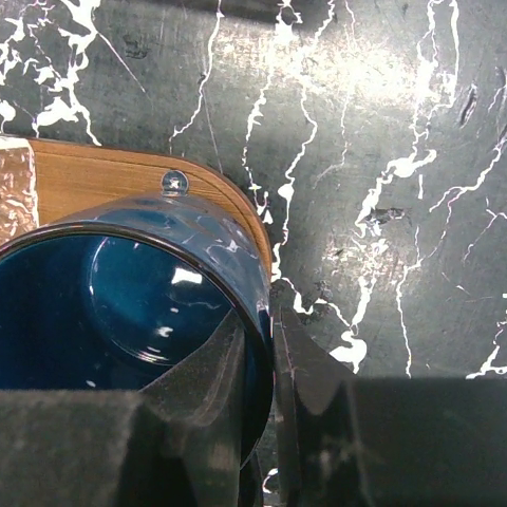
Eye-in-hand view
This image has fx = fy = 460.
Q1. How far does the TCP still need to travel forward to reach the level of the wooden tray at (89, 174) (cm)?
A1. Roughly 6.8 centimetres

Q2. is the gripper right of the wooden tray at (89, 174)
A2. Yes

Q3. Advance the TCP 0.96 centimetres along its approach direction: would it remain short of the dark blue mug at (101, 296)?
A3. Yes

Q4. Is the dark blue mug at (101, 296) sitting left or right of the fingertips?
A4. Left

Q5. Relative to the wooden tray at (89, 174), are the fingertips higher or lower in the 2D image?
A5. Lower

